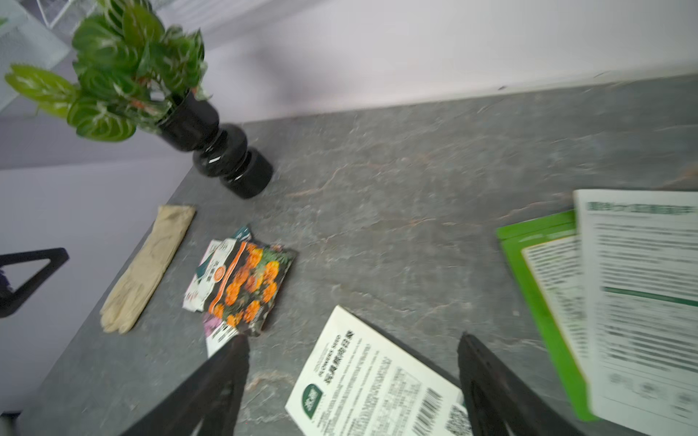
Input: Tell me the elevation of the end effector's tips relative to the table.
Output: About 17.4 centimetres
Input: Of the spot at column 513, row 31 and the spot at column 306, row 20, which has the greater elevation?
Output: The spot at column 306, row 20
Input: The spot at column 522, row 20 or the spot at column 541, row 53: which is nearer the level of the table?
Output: The spot at column 541, row 53
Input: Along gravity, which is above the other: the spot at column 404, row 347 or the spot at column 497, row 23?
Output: The spot at column 497, row 23
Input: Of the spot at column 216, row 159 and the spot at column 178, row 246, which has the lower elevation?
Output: The spot at column 178, row 246
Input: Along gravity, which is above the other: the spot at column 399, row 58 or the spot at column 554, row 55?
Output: The spot at column 399, row 58
